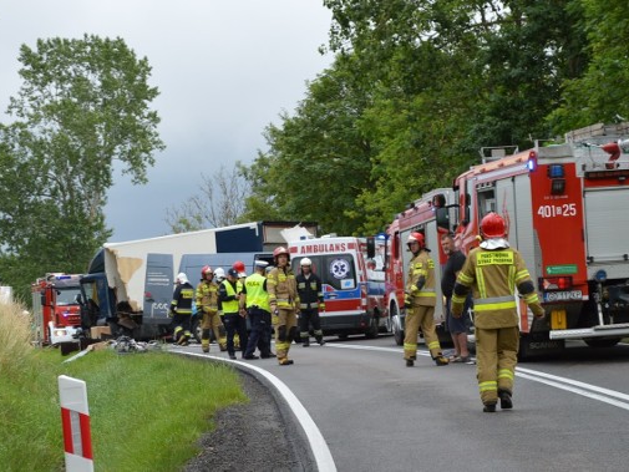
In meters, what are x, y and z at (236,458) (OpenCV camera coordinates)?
(-0.60, 1.72, 10.44)

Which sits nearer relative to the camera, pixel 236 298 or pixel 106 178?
pixel 236 298

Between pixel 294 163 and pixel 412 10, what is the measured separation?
27.4 metres

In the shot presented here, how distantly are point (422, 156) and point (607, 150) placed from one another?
25.6m

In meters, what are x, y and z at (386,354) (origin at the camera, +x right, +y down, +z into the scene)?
(1.30, 2.12, 24.23)

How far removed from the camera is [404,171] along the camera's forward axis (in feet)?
156

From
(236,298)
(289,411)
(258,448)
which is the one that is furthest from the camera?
(236,298)

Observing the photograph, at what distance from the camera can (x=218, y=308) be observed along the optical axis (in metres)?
25.9

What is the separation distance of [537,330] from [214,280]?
11665 mm

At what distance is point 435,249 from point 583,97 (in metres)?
10.1

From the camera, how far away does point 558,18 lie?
3581 centimetres

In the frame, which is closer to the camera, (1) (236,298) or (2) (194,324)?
(1) (236,298)

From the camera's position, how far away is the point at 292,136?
64724mm

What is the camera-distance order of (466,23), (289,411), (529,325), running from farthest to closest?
1. (466,23)
2. (529,325)
3. (289,411)

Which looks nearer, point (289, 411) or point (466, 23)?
point (289, 411)

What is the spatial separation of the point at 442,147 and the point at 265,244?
6529 mm

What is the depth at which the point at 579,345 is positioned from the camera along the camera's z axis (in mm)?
22849

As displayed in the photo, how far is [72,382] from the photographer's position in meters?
7.55

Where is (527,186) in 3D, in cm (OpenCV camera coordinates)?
(286, -67, 1812)

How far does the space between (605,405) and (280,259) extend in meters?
10.7

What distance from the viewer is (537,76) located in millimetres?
36695

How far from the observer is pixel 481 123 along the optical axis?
37.9m

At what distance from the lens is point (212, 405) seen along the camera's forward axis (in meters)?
14.5
